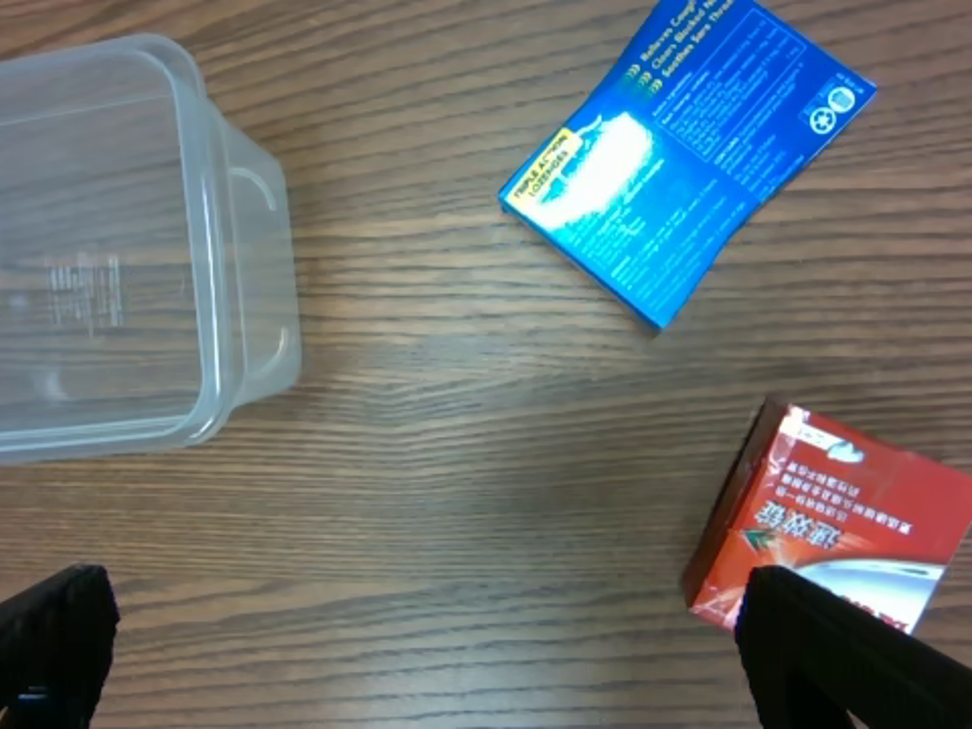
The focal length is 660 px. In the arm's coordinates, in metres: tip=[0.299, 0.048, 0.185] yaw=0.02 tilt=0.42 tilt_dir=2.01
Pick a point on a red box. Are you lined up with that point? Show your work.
Red box: at (843, 509)
Where the gripper would land: (498, 423)
Gap right in the picture ~ 0.123 m
Gap up in the picture ~ -0.020 m
Picture right, in the arm's axes = (cos(yaw), sin(yaw)) = (cos(0.02), sin(0.02)) = (1.000, 0.020)
Picture up, in the arm's axes = (-sin(yaw), cos(yaw)) = (-0.020, 1.000)
Move = gap right * picture right + gap up * picture up = 0.123 * (1.000, 0.020) + (-0.020) * (-0.020, 1.000) = (0.123, -0.018) m
Target = tip + move = (0.299, 0.048) + (0.123, -0.018) = (0.422, 0.030) m
Distance to move = sqrt(0.123**2 + (-0.018)**2) = 0.124 m
Lined up (within 0.02 m)? 0.124 >= 0.02, so no
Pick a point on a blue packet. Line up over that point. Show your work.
Blue packet: at (721, 102)
Where the gripper would land: (498, 423)
Gap right in the picture ~ 0.079 m
Gap up in the picture ~ 0.123 m
Picture right, in the arm's axes = (cos(yaw), sin(yaw)) = (cos(0.02), sin(0.02)) = (1.000, 0.020)
Picture up, in the arm's axes = (-sin(yaw), cos(yaw)) = (-0.020, 1.000)
Move = gap right * picture right + gap up * picture up = 0.079 * (1.000, 0.020) + 0.123 * (-0.020, 1.000) = (0.077, 0.125) m
Target = tip + move = (0.299, 0.048) + (0.077, 0.125) = (0.376, 0.173) m
Distance to move = sqrt(0.077**2 + 0.125**2) = 0.147 m
Lined up to begin with (within 0.02 m)? 0.147 >= 0.02, so no
